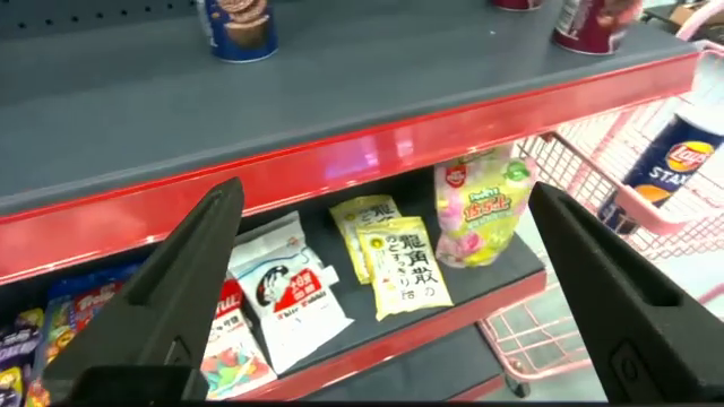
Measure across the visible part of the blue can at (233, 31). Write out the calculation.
Physical size ≈ 6.4 cm
Edge pixels: (206, 31), (275, 31)
Size in pixels = 275 - 206 = 69 px
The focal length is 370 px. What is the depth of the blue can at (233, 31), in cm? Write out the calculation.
Distance = focal length × physical size / size in pixels = 370 × 6.4 / 69 = 34.3 cm
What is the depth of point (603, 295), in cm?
9.0
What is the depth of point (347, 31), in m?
0.406
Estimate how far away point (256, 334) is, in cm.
58.0
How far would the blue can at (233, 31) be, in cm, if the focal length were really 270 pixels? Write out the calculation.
Distance = focal length × physical size / size in pixels = 270 × 6.4 / 69 = 25.0 cm
